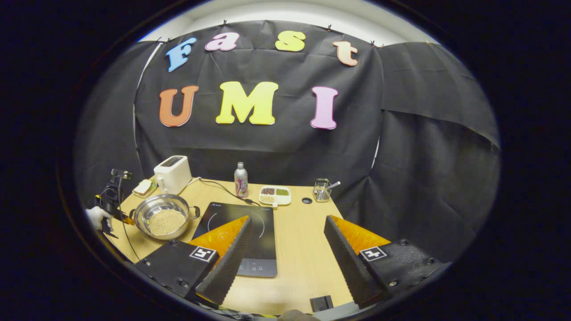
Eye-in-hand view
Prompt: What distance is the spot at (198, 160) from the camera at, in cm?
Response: 81.9 cm from the camera.

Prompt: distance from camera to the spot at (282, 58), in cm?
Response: 64.3 cm, roughly.

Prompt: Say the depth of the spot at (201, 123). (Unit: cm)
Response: Looks like 73.7 cm.

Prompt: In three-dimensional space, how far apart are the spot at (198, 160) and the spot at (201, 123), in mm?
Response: Around 272 mm, point to point.

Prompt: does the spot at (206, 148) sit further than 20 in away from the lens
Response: yes

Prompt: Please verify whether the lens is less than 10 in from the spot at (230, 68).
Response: no

